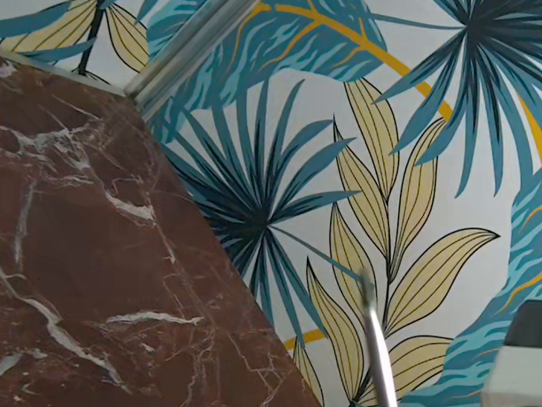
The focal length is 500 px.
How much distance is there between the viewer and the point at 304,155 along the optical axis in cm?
79.7

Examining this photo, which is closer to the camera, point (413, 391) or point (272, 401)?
point (272, 401)

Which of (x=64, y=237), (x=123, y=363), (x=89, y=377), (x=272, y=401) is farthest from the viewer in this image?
(x=272, y=401)

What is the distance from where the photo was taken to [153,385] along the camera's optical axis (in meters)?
0.526

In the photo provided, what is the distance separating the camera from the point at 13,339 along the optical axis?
1.527 feet

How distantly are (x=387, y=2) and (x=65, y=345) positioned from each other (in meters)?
0.568

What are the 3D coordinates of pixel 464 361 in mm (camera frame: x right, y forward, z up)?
(273, 661, -210)

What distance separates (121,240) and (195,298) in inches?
3.99

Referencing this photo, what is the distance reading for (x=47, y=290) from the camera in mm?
522

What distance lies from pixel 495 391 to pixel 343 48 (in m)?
0.702

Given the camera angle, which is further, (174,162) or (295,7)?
(174,162)

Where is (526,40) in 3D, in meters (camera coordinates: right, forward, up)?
(0.336, 0.638, 0.208)

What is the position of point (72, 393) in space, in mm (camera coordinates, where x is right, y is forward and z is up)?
(-158, 464, -151)

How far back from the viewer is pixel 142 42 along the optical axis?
84.9 cm

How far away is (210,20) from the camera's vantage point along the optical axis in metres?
0.850

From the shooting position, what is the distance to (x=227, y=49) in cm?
86.6

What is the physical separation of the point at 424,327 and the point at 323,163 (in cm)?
27.7

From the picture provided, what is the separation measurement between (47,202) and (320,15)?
434mm

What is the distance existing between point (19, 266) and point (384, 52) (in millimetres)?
504

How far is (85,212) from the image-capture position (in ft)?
2.061

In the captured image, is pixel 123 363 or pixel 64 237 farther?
pixel 64 237

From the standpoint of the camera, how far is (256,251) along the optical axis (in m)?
0.837

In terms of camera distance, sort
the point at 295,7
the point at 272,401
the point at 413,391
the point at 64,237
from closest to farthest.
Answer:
the point at 64,237, the point at 272,401, the point at 413,391, the point at 295,7
